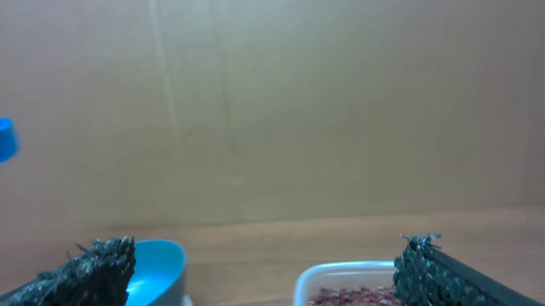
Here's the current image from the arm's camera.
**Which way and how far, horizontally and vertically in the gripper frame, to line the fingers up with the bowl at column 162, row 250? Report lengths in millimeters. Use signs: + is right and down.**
(-165, 237)

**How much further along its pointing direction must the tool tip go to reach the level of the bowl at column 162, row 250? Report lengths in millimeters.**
243

